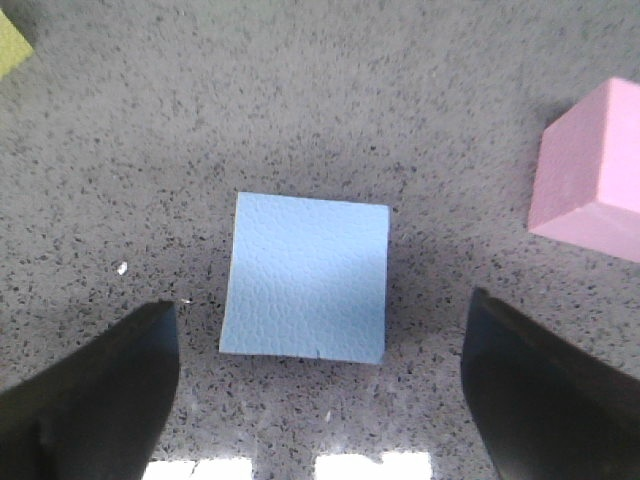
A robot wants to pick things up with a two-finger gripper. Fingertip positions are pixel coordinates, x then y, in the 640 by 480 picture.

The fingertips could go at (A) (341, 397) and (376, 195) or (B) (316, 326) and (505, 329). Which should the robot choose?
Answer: A

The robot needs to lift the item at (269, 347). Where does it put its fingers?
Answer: [[210, 276], [399, 291]]

